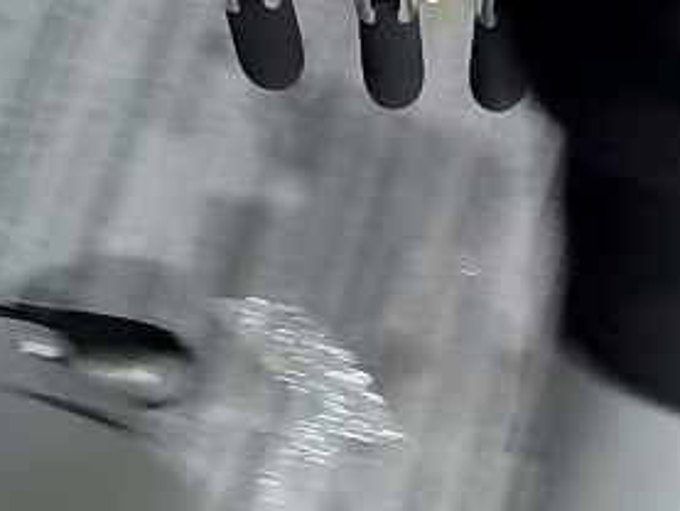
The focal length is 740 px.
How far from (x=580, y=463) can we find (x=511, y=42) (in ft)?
0.202

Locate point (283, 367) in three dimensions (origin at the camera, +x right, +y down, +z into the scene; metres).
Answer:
(-0.043, 0.091, 0.622)

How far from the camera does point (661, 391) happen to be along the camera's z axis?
0.085 metres

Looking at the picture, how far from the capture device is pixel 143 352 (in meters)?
0.587

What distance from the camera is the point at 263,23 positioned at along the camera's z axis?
15.9cm

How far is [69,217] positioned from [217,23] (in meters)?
0.192

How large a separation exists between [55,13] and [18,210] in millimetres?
153

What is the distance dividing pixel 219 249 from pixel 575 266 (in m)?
0.549

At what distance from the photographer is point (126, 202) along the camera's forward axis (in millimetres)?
622

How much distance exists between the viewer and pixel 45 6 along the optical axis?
627mm

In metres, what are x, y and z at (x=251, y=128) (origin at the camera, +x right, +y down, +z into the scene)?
(-0.068, -0.103, 0.633)

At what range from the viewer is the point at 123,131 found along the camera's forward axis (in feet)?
2.052

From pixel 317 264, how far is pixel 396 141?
0.126 m

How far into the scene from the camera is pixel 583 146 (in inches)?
3.08

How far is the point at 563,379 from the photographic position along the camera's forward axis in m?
0.097

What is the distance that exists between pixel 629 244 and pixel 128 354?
1.758ft

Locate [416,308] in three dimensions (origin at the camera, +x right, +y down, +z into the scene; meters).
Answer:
(0.067, 0.045, 0.636)

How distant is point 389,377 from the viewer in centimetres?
62.7
